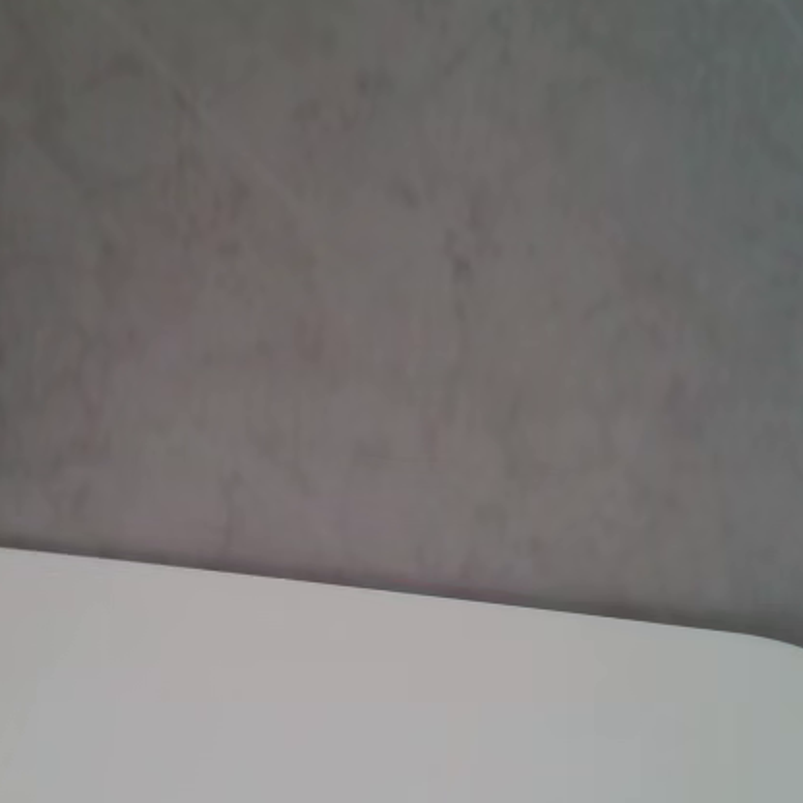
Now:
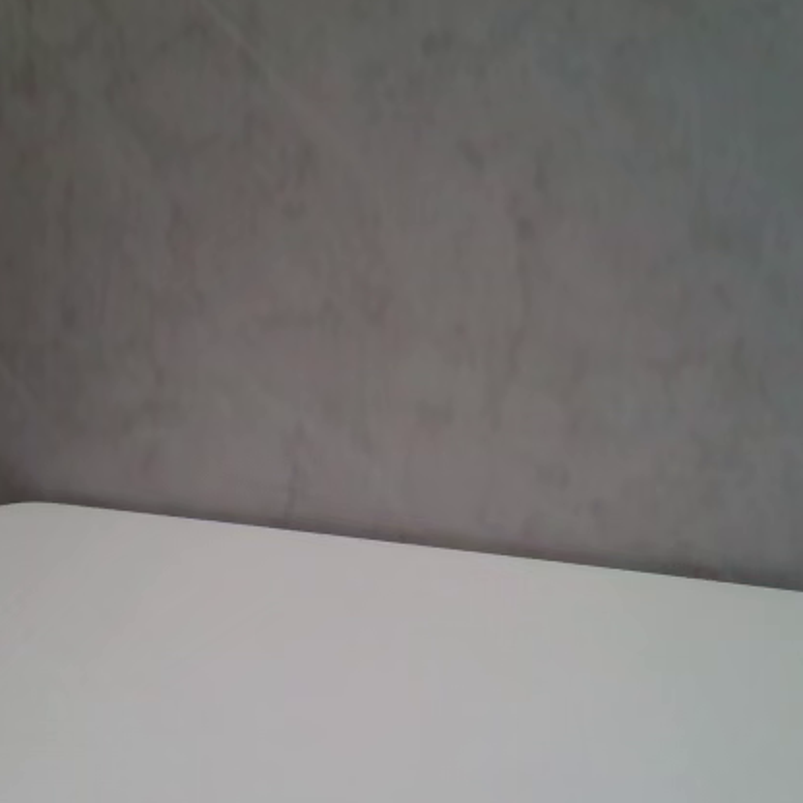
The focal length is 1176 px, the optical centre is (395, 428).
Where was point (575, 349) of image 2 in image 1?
[512, 390]
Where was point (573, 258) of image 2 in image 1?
[509, 299]
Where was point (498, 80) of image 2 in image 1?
[433, 121]
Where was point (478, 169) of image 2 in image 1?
[414, 209]
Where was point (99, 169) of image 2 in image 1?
[28, 205]
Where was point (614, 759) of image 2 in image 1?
out of view
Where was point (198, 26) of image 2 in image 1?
[129, 63]
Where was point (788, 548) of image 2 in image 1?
[725, 589]
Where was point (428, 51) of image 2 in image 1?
[363, 91]
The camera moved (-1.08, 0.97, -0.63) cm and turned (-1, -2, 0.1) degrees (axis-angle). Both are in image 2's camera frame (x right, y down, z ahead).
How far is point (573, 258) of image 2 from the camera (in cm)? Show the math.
Match in image 1: (509, 299)
Lens distortion: small
Without the rotation = (509, 299) rotated by (1, 2, -0.1) degrees = (551, 277)
Parallax in x = 551 - 573 = -22 px
Pixels from centre = 551 - 395 = 156 px
Depth = (focal length · move right - pixels from centre · move ahead) / parallax = (1176 · (-1.08) - 156 · (-0.63)) / (-22) = (-1270.08 - (-98.28)) / (-22) = -1171.8 / (-22) = 53.3 cm
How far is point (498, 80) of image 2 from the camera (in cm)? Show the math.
Match in image 1: (433, 121)
Lens distortion: small
Without the rotation = (433, 121) rotated by (1, 2, -0.1) degrees = (474, 98)
Parallax in x = 474 - 498 = -24 px
Pixels from centre = 474 - 395 = 79 px
Depth = (focal length · move right - pixels from centre · move ahead) / parallax = (1176 · (-1.08) - 79 · (-0.63)) / (-24) = (-1270.08 - (-49.77)) / (-24) = -1220.31 / (-24) = 50.8 cm
